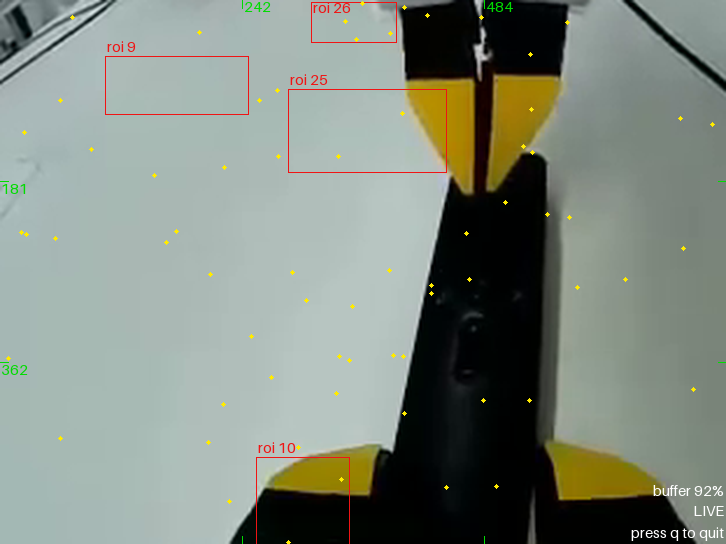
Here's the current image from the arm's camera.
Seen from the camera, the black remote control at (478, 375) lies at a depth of 0.140 m.
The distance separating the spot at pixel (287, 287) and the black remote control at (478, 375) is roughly 0.086 m.
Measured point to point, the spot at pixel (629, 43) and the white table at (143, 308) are 0.303 m apart.
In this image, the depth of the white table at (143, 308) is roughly 0.206 m.
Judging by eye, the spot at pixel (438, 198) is 0.201 m from the camera.
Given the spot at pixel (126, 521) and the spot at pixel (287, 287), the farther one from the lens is the spot at pixel (287, 287).
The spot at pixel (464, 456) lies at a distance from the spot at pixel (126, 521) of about 0.124 m.
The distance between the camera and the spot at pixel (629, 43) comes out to 0.241 m.
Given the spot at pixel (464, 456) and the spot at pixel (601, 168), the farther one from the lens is the spot at pixel (601, 168).
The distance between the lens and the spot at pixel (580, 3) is 0.116 m.
